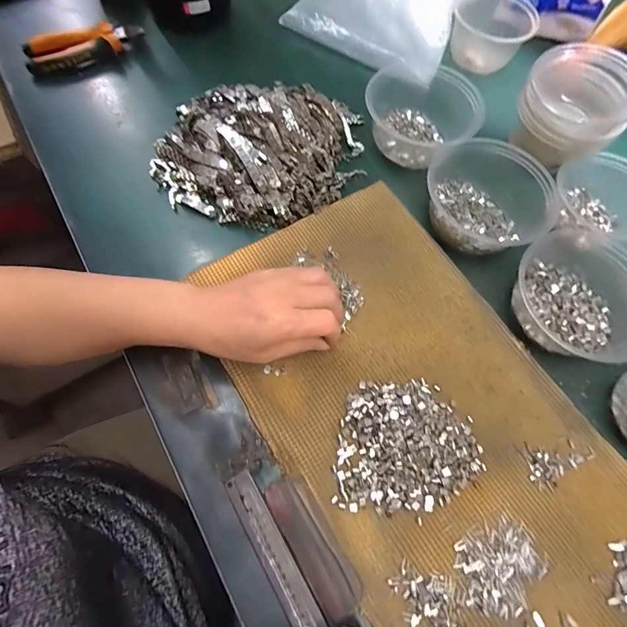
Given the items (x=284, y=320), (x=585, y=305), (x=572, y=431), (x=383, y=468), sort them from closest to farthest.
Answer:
(x=284, y=320) → (x=383, y=468) → (x=572, y=431) → (x=585, y=305)

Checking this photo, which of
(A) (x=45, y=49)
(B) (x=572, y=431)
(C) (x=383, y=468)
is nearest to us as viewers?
(C) (x=383, y=468)

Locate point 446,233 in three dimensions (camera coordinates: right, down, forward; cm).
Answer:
(14.4, -8.6, 40.3)

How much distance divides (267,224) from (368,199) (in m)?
0.121

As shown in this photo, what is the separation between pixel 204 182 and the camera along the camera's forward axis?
410mm

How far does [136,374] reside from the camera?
34.2 centimetres

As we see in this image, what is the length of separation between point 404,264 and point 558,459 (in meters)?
0.232

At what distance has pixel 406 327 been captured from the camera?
0.377m

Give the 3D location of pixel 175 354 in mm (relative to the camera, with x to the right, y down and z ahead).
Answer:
(-129, 39, 349)

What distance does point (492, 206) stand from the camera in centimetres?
44.6

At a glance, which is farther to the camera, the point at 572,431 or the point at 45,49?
the point at 45,49

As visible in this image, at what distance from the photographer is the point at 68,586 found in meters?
0.218

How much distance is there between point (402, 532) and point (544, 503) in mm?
129

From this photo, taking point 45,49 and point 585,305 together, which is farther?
point 45,49

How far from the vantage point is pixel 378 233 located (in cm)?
41.9

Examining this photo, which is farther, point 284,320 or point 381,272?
point 381,272

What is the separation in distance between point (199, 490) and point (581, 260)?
17.80 inches

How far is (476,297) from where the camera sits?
1.300ft

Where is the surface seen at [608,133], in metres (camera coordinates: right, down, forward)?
(0.322, -0.196, 0.407)

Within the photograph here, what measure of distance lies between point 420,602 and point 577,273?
14.18 inches

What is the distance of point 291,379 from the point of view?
349mm

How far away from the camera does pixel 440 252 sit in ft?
1.360

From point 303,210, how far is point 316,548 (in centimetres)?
33.0
